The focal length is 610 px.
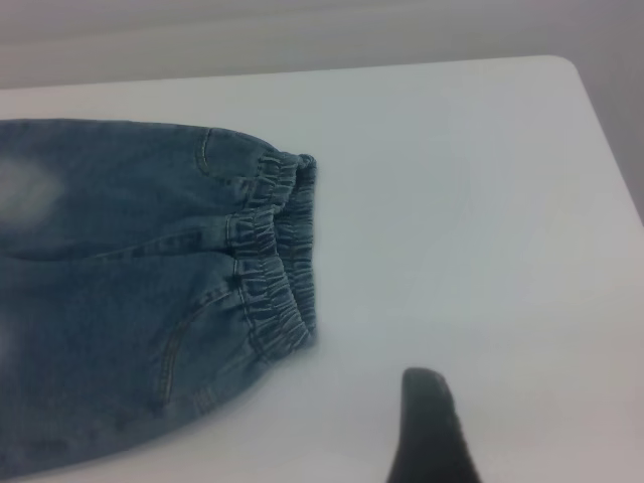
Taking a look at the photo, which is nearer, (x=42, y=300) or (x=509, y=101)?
(x=42, y=300)

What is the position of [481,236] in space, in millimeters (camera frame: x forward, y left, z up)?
(565, -152, 10)

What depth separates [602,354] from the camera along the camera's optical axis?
48.2 centimetres

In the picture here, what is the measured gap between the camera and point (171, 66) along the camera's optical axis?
0.823m

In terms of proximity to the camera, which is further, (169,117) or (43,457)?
(169,117)

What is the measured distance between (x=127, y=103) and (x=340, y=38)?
28.1cm

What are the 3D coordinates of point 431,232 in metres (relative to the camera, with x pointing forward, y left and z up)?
(0.572, -0.107, 0.014)

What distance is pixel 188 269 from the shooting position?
51.9cm

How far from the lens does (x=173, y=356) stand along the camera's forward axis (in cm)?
47.5

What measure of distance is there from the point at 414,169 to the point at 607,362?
0.847 feet

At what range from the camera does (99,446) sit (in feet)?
1.479

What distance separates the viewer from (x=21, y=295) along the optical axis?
523mm

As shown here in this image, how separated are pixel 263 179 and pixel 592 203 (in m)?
0.314

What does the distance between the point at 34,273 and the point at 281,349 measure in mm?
229

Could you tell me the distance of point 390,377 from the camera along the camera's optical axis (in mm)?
480

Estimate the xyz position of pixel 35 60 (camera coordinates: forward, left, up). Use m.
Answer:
(0.815, 0.370, 0.247)

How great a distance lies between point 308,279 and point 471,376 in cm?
15.7

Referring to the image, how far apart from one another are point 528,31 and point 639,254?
375 mm

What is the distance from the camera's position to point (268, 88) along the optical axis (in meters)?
0.737

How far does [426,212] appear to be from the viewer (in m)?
0.589
